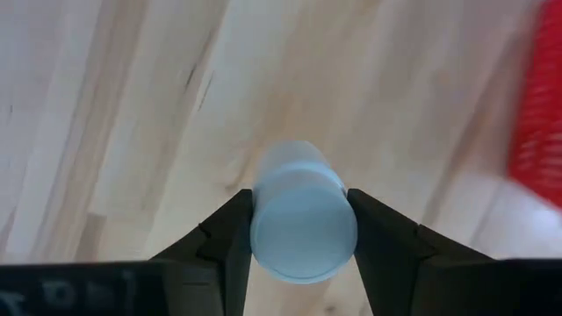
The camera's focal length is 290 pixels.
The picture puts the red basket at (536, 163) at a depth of 6.8 inches.
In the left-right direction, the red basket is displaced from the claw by 5.8 inches to the right.
